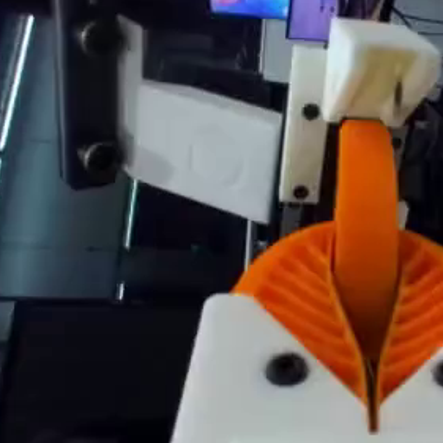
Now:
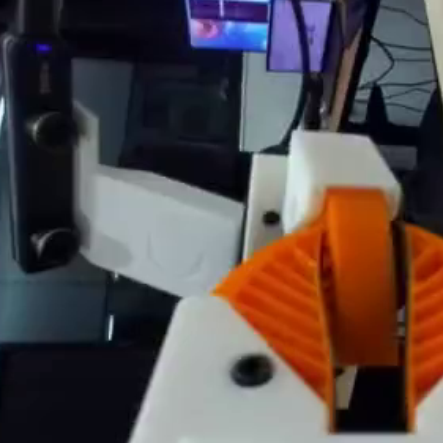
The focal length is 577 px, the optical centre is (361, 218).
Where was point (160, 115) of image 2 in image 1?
hidden
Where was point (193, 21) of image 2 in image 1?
out of view
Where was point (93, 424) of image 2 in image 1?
[106, 380]
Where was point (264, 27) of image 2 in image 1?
out of view
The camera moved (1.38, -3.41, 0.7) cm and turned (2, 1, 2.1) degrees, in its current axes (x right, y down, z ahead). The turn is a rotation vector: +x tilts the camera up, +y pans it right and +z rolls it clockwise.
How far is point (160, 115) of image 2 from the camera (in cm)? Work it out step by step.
In image 1: hidden, so can't triangulate
Estimated depth: about 358.5 cm
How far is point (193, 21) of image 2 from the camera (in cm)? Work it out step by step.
In image 1: out of view, so can't triangulate
Estimated depth: about 235.2 cm
